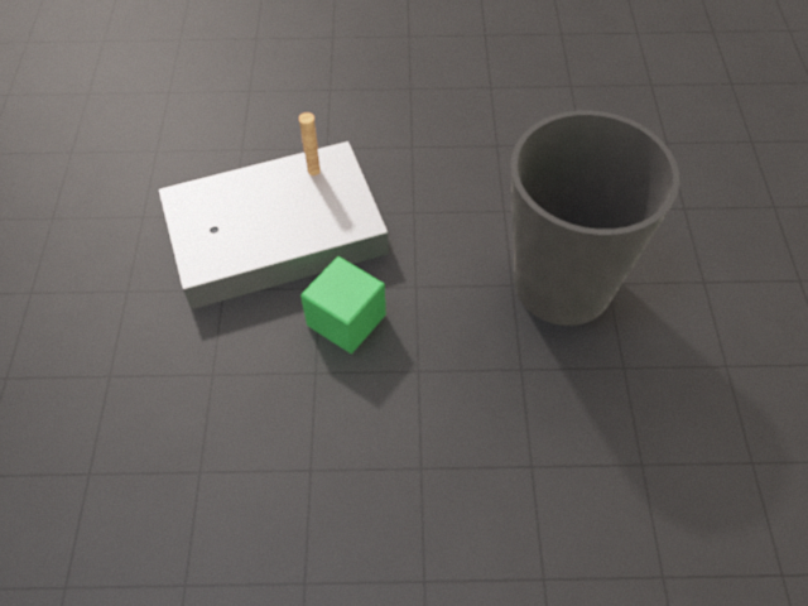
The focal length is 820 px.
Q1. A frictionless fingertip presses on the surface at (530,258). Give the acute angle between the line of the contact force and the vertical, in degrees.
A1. around 83 degrees

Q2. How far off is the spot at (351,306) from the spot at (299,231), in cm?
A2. around 6.6 cm

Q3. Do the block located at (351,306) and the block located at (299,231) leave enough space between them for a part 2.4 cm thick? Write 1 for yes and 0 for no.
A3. 0

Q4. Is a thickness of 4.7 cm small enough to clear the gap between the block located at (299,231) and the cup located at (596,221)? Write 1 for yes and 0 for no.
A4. 1

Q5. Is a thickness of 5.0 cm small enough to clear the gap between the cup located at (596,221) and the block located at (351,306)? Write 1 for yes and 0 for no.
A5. 1

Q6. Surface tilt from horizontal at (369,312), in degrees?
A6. around 89 degrees

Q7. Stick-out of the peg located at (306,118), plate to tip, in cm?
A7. around 4.2 cm

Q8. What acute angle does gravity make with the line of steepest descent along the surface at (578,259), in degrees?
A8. around 7 degrees

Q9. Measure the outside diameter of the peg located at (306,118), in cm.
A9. around 0.8 cm

